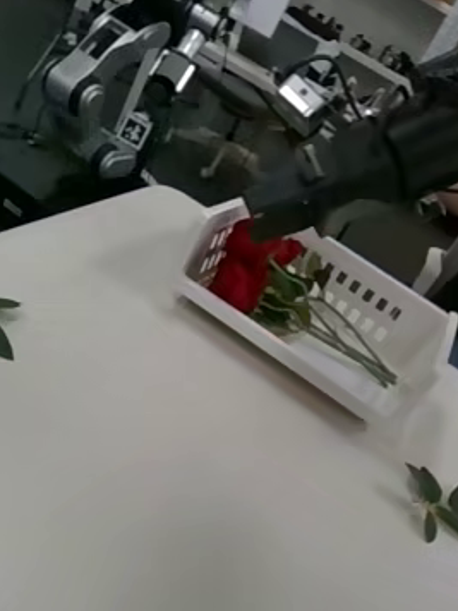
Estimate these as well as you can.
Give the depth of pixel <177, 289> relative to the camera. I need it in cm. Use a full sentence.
The distance between the lens and pixel <177, 289> is 89.5 centimeters.
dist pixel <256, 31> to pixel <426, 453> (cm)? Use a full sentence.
The direct distance between pixel <256, 31> and pixel <426, 453> works out to 256.1 centimeters.
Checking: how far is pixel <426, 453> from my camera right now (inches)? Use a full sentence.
The range from the camera to pixel <426, 453> is 34.6 inches.
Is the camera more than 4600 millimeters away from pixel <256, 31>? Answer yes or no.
No
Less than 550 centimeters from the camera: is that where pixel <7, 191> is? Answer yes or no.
Yes
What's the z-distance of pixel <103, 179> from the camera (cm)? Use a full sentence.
Pixel <103, 179> appears at a camera distance of 253.1 centimeters.
